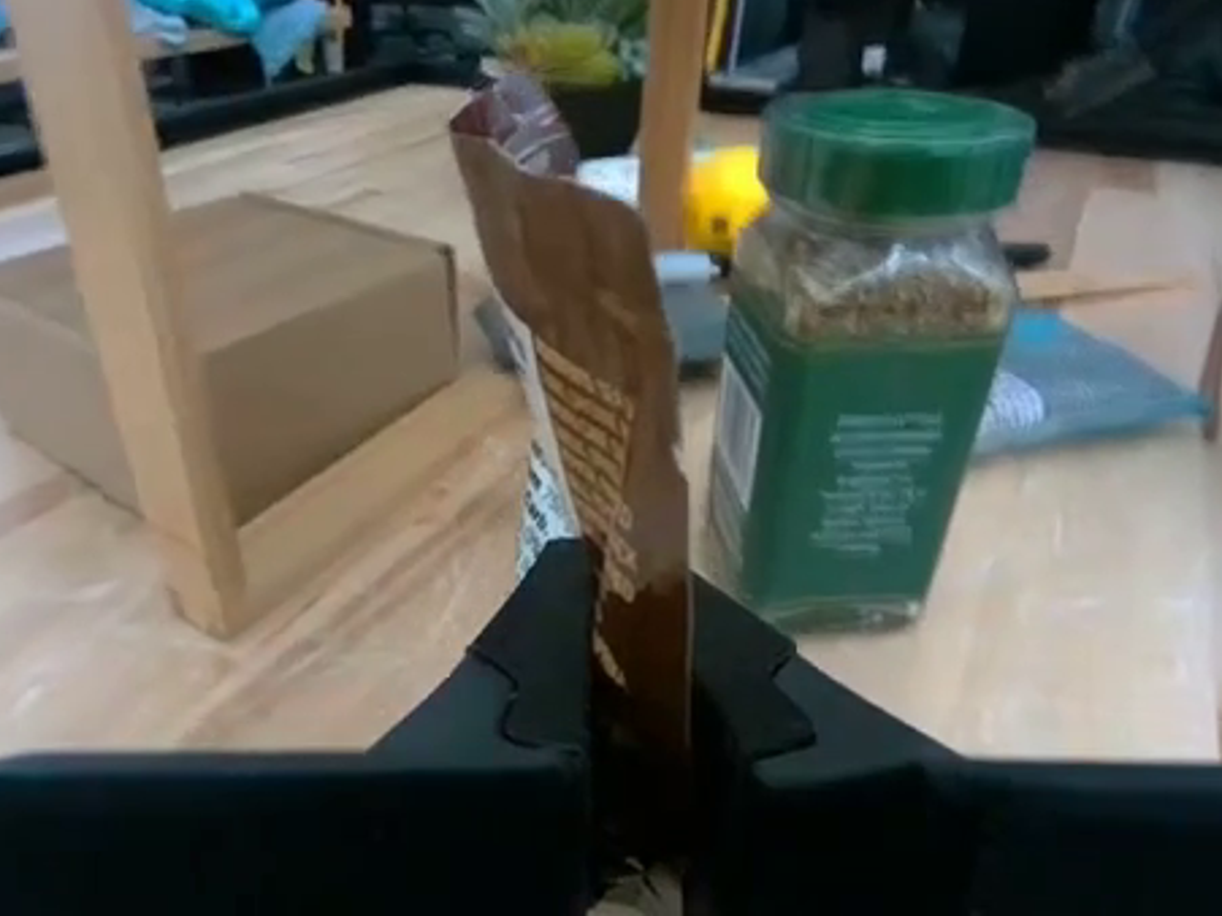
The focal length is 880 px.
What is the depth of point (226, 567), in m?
0.19
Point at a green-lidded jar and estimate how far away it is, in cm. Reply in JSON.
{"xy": [860, 348], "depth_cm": 15.7}
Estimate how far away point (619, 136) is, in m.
0.49
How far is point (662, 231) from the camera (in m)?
0.36
